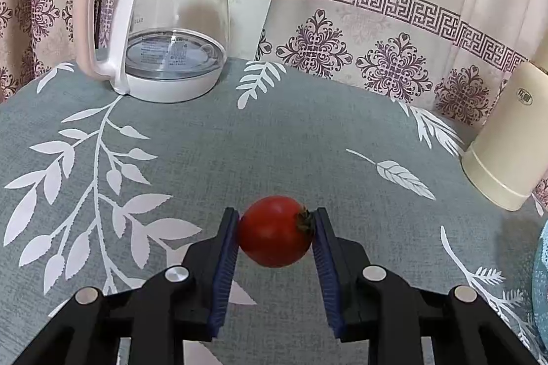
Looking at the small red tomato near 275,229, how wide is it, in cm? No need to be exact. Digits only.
3
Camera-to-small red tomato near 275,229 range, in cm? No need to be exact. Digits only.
11
